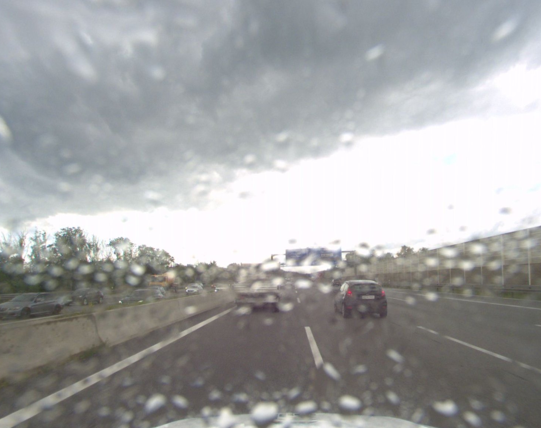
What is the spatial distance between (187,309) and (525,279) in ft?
101

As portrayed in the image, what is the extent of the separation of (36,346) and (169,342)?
318 cm

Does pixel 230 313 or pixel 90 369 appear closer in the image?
pixel 90 369

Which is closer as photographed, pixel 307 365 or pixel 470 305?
pixel 307 365

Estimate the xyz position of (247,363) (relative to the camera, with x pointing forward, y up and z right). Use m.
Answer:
(6.26, -2.70, -0.43)

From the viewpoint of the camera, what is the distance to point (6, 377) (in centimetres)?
525

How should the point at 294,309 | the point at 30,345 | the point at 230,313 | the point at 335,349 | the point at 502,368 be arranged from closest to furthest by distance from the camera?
the point at 502,368, the point at 30,345, the point at 335,349, the point at 230,313, the point at 294,309

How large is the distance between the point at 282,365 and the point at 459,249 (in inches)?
1768

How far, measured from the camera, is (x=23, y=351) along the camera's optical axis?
586cm

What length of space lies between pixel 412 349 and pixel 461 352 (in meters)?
0.95

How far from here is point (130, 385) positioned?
5.08m

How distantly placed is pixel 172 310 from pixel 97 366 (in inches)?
270

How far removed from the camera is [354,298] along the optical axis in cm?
1182

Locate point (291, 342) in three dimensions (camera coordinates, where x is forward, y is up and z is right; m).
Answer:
(8.32, -3.07, 0.52)

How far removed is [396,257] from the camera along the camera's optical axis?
71.4m

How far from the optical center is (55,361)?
20.8 ft

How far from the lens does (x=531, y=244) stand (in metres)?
30.3

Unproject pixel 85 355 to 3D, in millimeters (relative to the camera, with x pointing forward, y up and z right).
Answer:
(7159, -2888, -3822)

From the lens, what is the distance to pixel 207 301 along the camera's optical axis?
1852 cm

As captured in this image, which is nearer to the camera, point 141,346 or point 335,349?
point 335,349

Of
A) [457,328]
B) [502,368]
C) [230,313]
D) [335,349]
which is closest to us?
[502,368]

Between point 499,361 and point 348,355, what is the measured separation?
8.84 feet

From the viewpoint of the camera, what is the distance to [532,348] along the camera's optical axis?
7.10m
